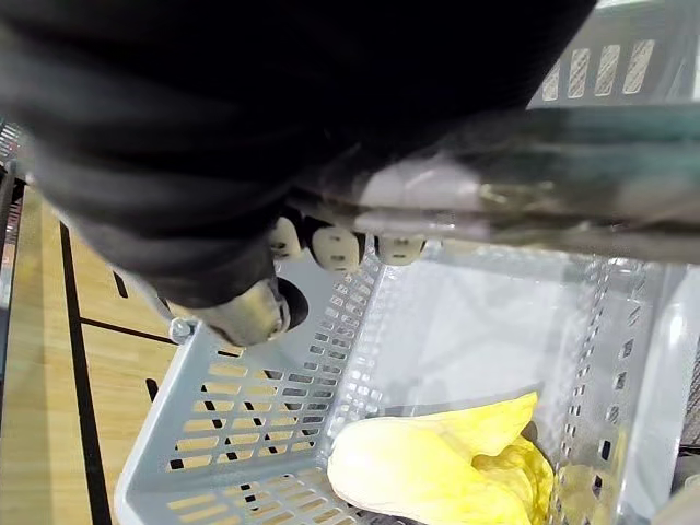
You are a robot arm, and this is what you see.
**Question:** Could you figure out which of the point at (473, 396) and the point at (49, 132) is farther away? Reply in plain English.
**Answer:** As for the point at (473, 396) and the point at (49, 132), the farther away is the point at (473, 396).

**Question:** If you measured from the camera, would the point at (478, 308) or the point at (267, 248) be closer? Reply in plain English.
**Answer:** Looking at the point at (478, 308) and the point at (267, 248), what sits nearer the lens is the point at (267, 248).

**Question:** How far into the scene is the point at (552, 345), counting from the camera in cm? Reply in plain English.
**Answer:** Looking through the camera, the point at (552, 345) is about 29.7 centimeters away.

